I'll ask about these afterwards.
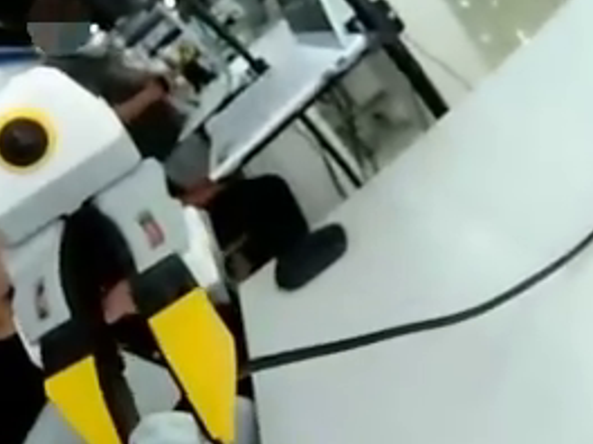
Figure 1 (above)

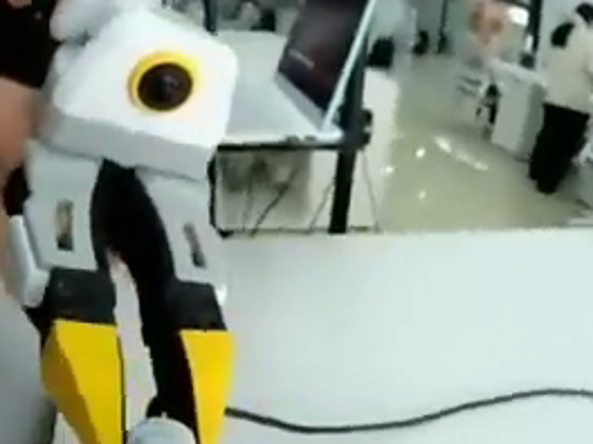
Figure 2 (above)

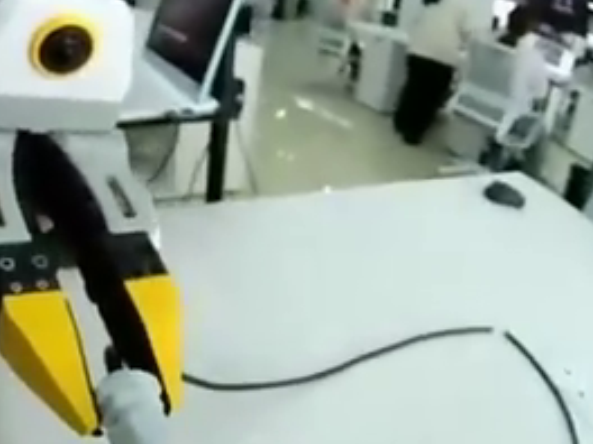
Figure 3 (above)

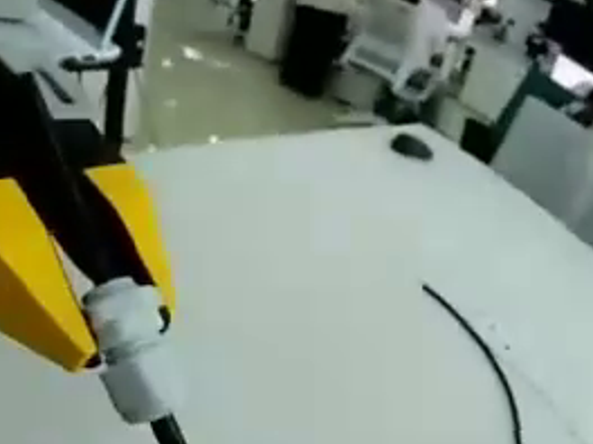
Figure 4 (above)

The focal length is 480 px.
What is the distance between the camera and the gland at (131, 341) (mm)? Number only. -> 96
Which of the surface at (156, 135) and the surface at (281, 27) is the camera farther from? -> surface at (281, 27)
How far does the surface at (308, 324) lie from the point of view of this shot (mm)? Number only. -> 464
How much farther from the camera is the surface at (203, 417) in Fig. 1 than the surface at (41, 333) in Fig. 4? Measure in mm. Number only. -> 34
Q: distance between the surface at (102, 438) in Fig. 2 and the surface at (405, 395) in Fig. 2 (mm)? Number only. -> 360
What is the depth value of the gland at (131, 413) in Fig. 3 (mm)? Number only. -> 121
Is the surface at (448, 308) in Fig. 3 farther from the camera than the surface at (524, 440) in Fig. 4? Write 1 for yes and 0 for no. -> 1
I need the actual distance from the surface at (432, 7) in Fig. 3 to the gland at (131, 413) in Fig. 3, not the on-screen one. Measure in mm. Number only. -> 3730
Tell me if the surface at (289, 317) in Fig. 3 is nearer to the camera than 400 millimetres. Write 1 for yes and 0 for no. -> 0
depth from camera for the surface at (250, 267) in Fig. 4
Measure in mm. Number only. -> 506
